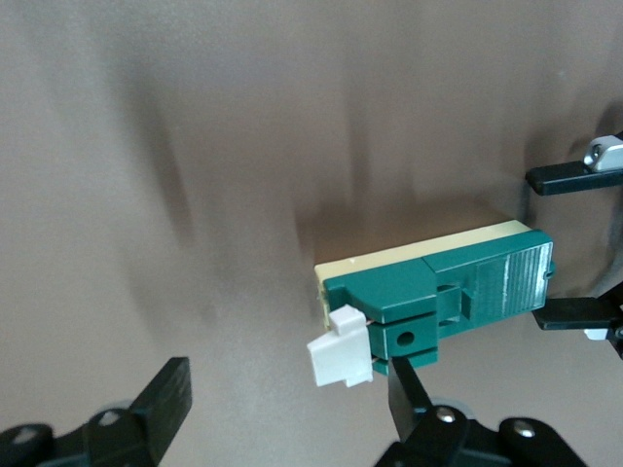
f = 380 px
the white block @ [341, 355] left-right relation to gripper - Right.
